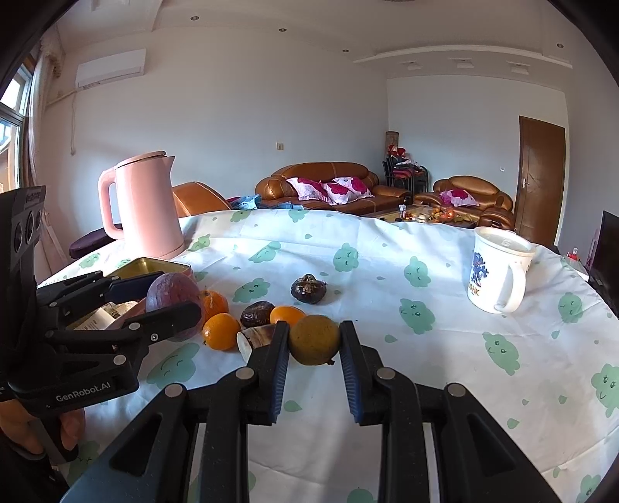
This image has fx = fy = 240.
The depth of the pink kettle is 39.9 centimetres.
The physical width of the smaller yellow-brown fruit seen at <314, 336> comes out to 2.3 centimetres.
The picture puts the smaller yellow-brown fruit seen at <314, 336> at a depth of 10.2 centimetres.
